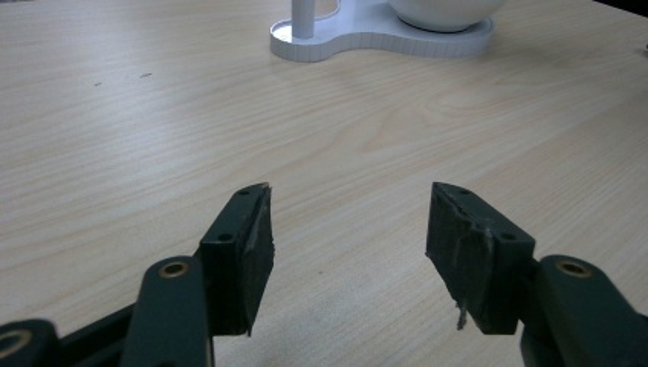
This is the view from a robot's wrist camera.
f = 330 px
Along the camera's viewing axis, pixel (x=393, y=283) is 14.7 centimetres out.
The camera's distance to pixel (x=37, y=184) comes out to 17.0 centimetres.
The image puts pixel (x=194, y=95) at a depth of 23.9 centimetres.
Going straight from pixel (x=37, y=184) to pixel (x=459, y=112) covers 26.8 centimetres.
Pixel (x=555, y=20) appears at a camera distance of 41.6 centimetres.
